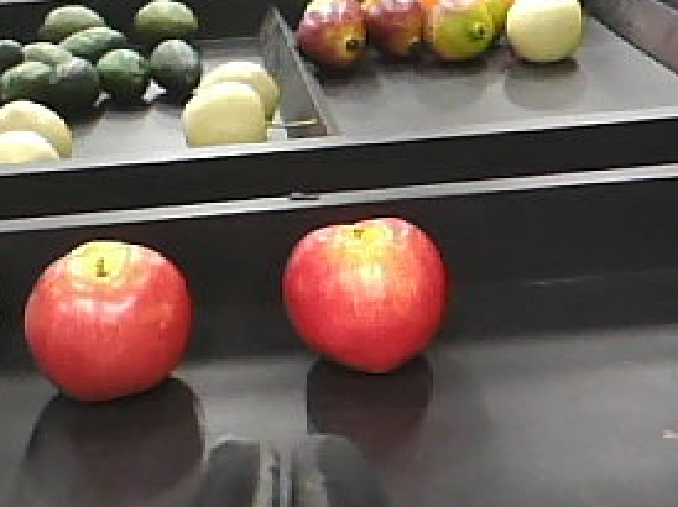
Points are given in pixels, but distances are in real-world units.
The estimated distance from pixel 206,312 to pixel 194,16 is 30.2 inches.
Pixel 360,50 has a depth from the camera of 54.1 inches.
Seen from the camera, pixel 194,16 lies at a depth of 59.6 inches.
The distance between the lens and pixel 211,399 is 28.5 inches.
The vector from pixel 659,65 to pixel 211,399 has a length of 30.8 inches.
